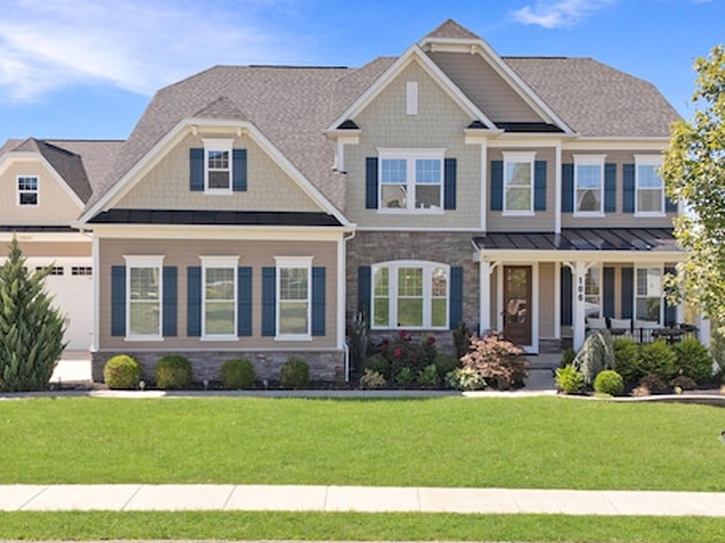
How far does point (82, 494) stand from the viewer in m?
9.90

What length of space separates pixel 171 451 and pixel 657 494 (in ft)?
25.4

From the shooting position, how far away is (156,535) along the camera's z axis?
8290 mm

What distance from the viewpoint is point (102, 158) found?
27720mm

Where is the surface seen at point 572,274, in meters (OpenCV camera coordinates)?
(6.70, 0.10, 22.06)

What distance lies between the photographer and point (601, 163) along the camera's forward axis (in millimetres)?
22977

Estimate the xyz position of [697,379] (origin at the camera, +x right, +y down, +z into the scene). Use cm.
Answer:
(870, 282, 1792)

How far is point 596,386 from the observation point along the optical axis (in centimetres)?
1676

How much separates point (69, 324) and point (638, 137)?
20031mm

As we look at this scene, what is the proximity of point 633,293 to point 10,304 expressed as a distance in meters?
18.4

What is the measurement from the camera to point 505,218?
22.0 metres

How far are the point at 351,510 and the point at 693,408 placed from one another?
10.0m

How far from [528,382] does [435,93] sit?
889cm

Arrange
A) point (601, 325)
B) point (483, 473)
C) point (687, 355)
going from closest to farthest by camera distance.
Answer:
point (483, 473)
point (687, 355)
point (601, 325)

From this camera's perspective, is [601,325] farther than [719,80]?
Yes

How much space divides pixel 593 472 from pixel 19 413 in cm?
1127

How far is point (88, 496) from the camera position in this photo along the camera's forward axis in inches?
387

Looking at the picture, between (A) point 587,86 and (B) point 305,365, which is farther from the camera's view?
(A) point 587,86

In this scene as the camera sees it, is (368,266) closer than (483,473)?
No

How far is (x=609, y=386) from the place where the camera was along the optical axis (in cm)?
1656

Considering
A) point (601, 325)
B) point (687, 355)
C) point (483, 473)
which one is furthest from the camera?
point (601, 325)

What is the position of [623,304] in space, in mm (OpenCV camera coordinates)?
(8686, 1110, 22964)

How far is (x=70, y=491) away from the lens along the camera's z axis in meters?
10.1
